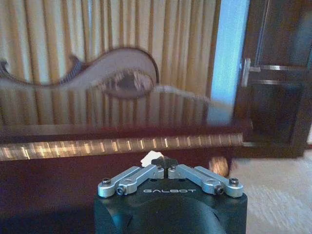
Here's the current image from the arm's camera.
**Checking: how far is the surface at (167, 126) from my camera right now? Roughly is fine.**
0.3 m

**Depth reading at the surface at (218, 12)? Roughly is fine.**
2.4 m

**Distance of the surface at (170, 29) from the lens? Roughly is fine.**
2.4 m

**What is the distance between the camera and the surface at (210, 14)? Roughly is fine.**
2.4 m

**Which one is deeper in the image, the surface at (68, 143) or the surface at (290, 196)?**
the surface at (290, 196)

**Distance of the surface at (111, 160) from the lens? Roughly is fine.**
0.3 m

